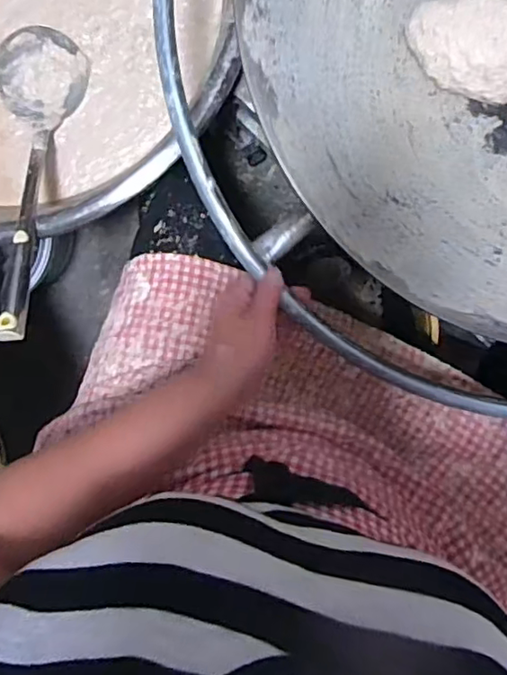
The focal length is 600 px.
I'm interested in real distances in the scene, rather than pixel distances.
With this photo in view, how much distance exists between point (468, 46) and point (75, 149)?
1.531ft

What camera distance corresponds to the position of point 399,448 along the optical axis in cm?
61.6

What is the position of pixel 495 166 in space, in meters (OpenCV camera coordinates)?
(0.193, -0.136, 0.463)

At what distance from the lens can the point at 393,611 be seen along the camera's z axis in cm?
29.1

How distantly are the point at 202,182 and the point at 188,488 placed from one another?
0.250 meters

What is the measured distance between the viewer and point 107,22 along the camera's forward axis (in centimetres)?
68.7

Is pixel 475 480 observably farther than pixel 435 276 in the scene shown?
Yes

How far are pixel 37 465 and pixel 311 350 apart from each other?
0.314 m

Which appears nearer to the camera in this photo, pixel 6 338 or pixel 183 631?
pixel 183 631

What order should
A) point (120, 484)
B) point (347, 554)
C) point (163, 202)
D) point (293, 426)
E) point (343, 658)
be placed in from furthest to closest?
1. point (163, 202)
2. point (293, 426)
3. point (120, 484)
4. point (347, 554)
5. point (343, 658)

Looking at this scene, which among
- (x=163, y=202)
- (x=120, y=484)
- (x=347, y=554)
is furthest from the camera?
(x=163, y=202)

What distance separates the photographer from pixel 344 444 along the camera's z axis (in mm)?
574

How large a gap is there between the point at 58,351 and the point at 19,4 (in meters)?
0.570

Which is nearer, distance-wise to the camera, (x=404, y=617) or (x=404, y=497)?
(x=404, y=617)

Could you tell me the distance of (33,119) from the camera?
0.696m

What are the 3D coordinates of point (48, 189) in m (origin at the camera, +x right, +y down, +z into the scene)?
(-0.249, -0.181, 0.717)

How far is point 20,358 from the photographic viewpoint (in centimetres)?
101.9

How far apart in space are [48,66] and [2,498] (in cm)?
53.2

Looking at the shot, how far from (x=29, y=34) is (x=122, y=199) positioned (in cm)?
23.9

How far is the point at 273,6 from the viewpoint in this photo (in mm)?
447

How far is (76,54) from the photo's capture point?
0.686m

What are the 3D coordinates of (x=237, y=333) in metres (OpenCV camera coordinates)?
(-0.012, -0.004, 0.469)

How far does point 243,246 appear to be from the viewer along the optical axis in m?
0.512
